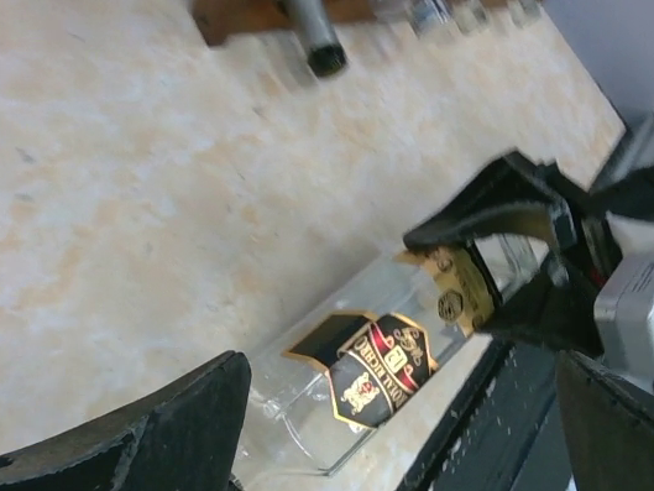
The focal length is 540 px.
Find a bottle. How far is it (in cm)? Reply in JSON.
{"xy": [350, 364], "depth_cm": 28.3}
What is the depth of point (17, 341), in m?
0.276
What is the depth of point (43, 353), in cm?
28.1
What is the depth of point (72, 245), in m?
0.302
